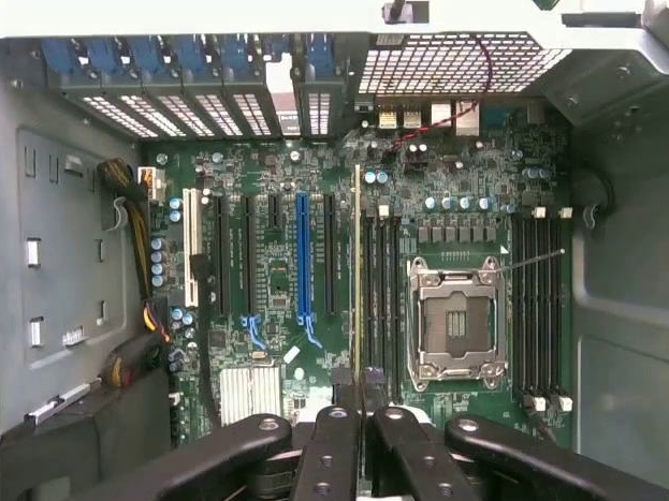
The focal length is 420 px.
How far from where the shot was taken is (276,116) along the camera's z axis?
0.868ft

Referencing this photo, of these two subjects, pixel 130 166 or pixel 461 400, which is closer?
pixel 130 166

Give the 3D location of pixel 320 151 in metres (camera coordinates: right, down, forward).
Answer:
(-0.011, -0.075, 0.321)

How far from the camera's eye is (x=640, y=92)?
218 millimetres

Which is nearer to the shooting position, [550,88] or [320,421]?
[320,421]

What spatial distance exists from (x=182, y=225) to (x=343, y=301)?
133 millimetres

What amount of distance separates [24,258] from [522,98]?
1.031ft

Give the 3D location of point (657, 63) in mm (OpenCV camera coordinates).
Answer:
(147, -85, 192)

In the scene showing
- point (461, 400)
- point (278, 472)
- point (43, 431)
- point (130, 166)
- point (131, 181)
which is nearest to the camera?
point (278, 472)

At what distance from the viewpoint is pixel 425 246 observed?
12.73 inches

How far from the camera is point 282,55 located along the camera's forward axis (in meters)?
0.210

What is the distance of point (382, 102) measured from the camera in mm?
297

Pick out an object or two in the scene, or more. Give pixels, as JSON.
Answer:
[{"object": "ram", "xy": [357, 281]}]

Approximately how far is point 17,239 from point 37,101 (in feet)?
0.226

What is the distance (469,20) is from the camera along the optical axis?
17.2 cm

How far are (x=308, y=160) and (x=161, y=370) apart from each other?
0.184 meters

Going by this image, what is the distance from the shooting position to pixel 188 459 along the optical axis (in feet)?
0.279

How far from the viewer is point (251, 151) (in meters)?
0.320
